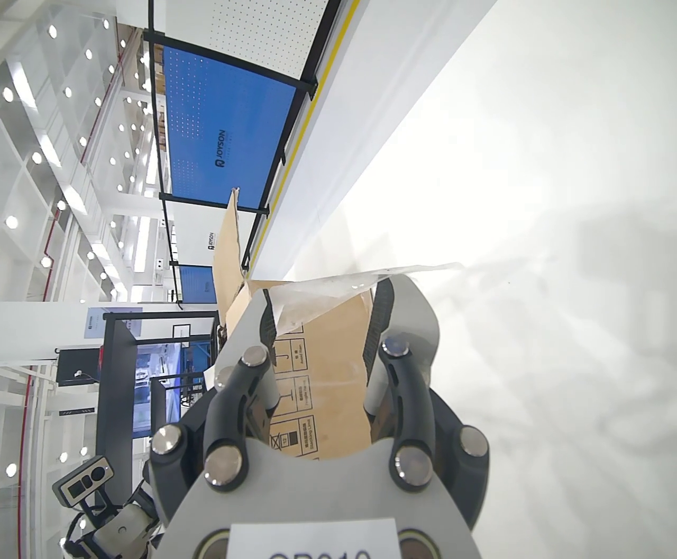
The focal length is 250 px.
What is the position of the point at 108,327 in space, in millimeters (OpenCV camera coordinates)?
(-695, 152, 764)

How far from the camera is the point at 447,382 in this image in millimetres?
232

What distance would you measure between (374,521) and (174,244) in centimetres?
304.9

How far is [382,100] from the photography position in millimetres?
1065

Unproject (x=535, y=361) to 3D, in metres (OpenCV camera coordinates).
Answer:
(0.139, 0.056, 0.167)

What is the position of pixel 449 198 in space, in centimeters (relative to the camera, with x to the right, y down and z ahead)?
(10.6, -7.3, 22.7)

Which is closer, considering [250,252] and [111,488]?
[111,488]

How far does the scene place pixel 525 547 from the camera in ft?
0.539

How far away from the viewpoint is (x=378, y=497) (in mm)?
54

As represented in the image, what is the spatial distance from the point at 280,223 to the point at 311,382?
78.14 inches

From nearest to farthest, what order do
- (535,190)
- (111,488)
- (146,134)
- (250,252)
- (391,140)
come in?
(535,190)
(391,140)
(111,488)
(250,252)
(146,134)

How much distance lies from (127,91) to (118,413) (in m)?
7.054

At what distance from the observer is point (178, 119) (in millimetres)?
1598

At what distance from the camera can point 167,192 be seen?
81.00 inches

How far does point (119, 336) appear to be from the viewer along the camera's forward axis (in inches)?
32.16

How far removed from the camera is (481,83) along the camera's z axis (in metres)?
0.196

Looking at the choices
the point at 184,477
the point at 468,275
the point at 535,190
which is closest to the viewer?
the point at 184,477

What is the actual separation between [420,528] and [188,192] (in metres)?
2.471

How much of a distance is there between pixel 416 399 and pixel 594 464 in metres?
0.165

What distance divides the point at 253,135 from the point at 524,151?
76.58 inches

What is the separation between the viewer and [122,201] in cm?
490.8

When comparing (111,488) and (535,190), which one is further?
(111,488)

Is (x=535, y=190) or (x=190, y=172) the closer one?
(x=535, y=190)
